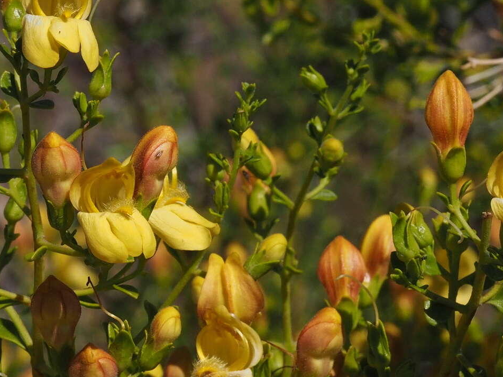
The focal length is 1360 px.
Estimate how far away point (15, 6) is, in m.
0.21
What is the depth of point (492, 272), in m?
0.21
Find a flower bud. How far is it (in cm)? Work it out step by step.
Position in the image: (449, 123)
Edges: (446, 71), (451, 181)
Size in the image = sqrt((451 - 446)^2 + (181 - 71)^2) = 110 px
True size: about 1.8 cm
Depth = focal length * true size / size in the image = 1360 * 1.8 / 110 = 22.3 cm
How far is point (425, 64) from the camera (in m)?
0.33
